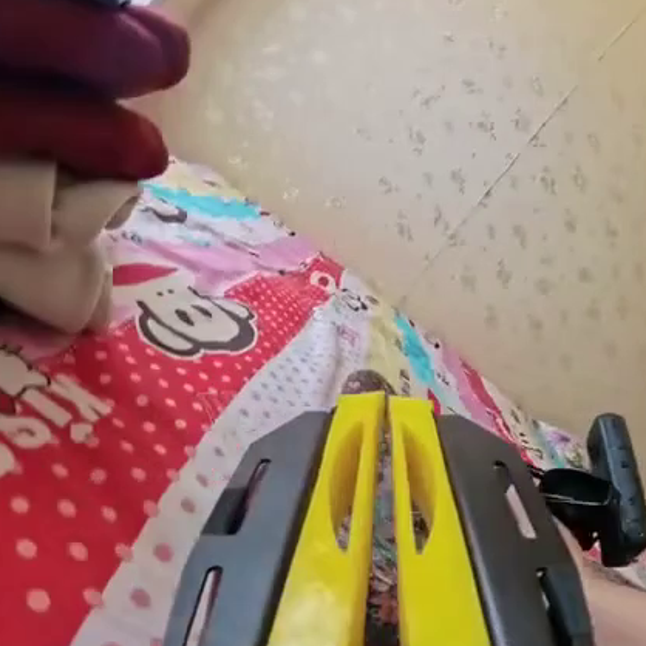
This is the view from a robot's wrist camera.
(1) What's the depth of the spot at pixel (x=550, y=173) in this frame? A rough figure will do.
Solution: 1.36 metres
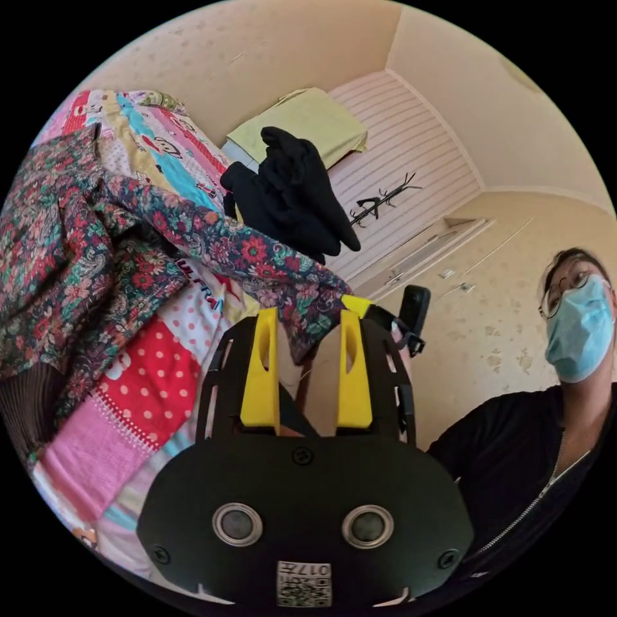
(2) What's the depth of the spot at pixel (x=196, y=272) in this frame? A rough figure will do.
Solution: 0.24 metres
